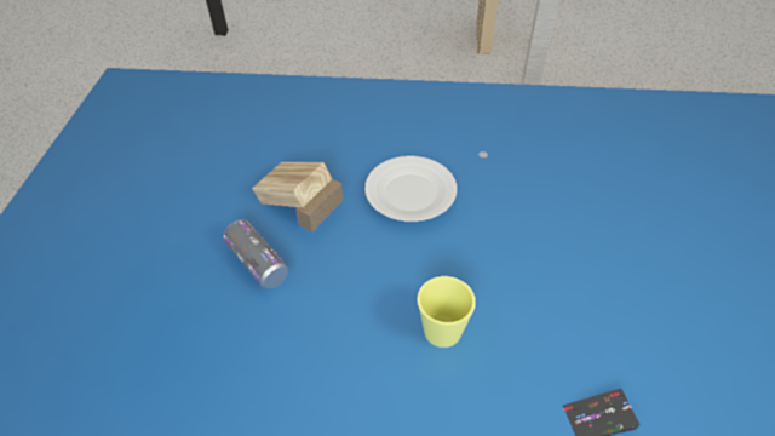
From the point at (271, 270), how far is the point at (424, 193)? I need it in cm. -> 34.1
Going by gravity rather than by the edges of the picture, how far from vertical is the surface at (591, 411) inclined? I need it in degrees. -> 78
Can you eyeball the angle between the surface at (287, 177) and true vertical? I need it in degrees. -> 64
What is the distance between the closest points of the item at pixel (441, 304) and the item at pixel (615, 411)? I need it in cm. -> 17.4
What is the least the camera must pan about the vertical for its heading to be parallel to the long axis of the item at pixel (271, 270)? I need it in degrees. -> 39
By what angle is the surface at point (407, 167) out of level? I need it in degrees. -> 22
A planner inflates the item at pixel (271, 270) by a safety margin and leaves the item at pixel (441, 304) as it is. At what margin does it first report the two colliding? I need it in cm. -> 23.8
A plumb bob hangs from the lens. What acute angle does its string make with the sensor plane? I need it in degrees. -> 48
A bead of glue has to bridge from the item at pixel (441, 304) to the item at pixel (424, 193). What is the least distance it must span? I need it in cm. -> 18.6
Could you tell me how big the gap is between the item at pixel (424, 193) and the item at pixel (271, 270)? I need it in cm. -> 20.3
